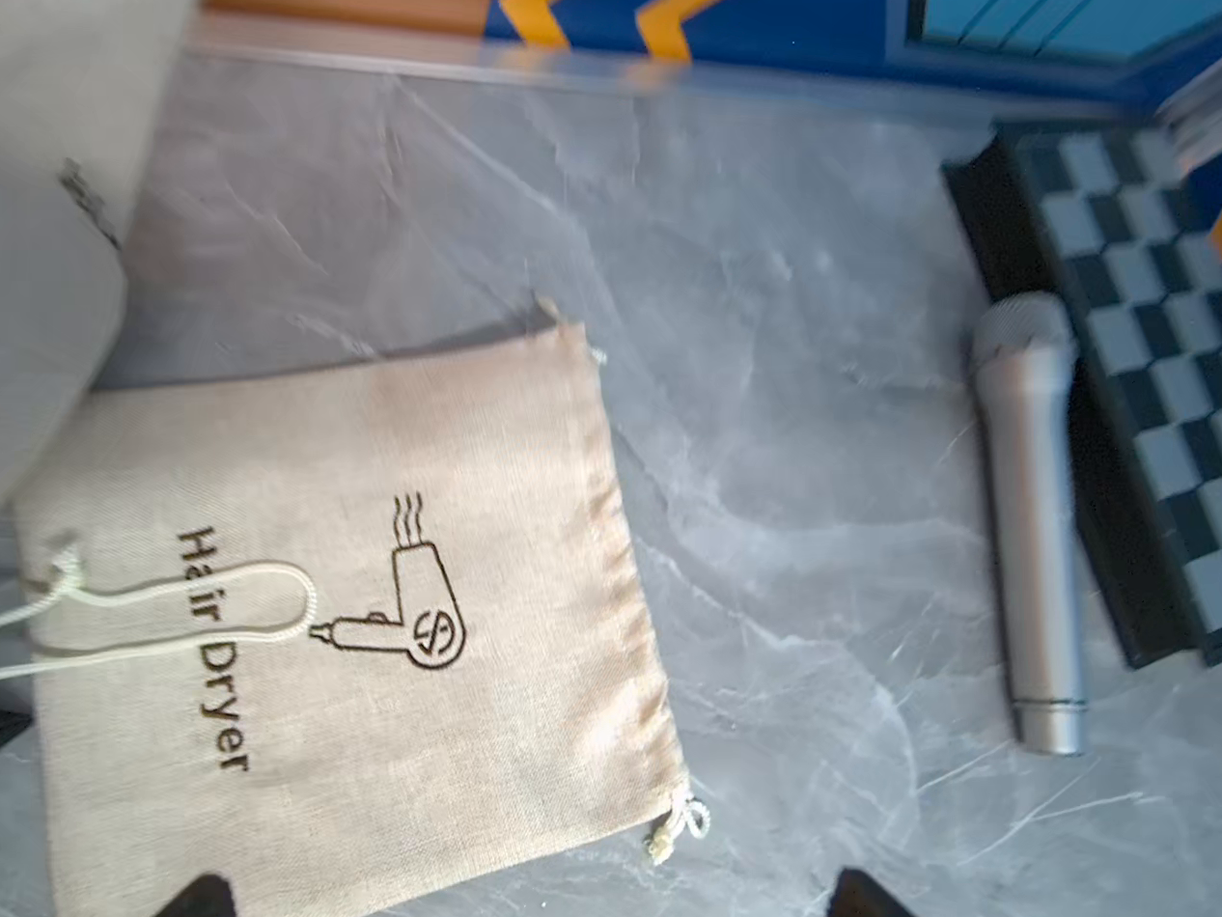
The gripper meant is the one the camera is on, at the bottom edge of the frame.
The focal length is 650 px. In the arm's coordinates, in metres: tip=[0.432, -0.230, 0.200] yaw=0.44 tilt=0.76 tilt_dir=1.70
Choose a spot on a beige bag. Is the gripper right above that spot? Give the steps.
Beige bag: pixel (449, 737)
Where the gripper would land: (409, 788)
Error right in the picture ≈ 0.015 m
Error up in the picture ≈ 0.018 m
Picture right, in the arm's axes = (cos(yaw), sin(yaw)) = (cos(0.44), sin(0.44)) = (0.905, 0.426)
Picture up, in the arm's axes = (-sin(yaw), cos(yaw)) = (-0.426, 0.905)
Move = error right × picture right + error up × picture up = 0.015 × (0.905, 0.426) + 0.018 × (-0.426, 0.905) = (0.006, 0.023) m
Goal = tip + move = (0.432, -0.230) + (0.006, 0.023) = (0.438, -0.207) m
Distance to move = √(0.006² + 0.023²) = 0.024 m
Lined up (within 0.02 m)? 0.024 ≥ 0.02, so no
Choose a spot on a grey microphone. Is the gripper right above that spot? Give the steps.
Grey microphone: pixel (1021, 340)
Where the gripper would land: (409, 788)
Error right in the picture ≈ 0.318 m
Error up in the picture ≈ 0.212 m
Picture right, in the arm's axes = (cos(yaw), sin(yaw)) = (cos(0.44), sin(0.44)) = (0.905, 0.426)
Picture up, in the arm's axes = (-sin(yaw), cos(yaw)) = (-0.426, 0.905)
Move = error right × picture right + error up × picture up = 0.318 × (0.905, 0.426) + 0.212 × (-0.426, 0.905) = (0.197, 0.327) m
Goal = tip + move = (0.432, -0.230) + (0.197, 0.327) = (0.629, 0.097) m
Distance to move = √(0.197² + 0.327²) = 0.382 m
Lined up (within 0.02 m)? 0.382 ≥ 0.02, so no
